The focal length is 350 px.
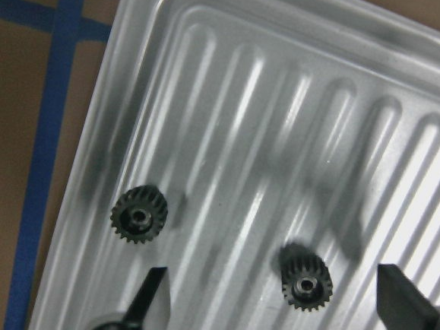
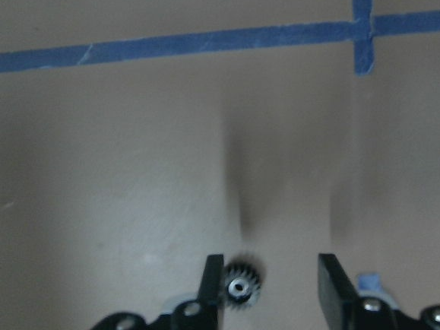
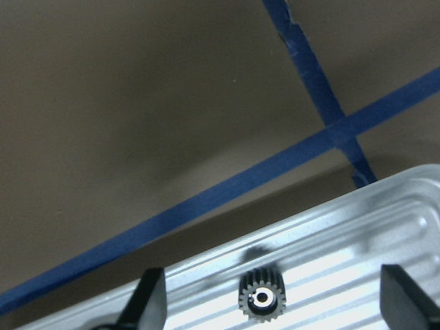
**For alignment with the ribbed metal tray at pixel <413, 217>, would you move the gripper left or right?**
right

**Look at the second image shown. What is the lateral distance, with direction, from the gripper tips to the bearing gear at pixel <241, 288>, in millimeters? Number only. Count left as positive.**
14

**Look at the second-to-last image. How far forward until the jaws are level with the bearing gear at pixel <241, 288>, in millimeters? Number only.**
24

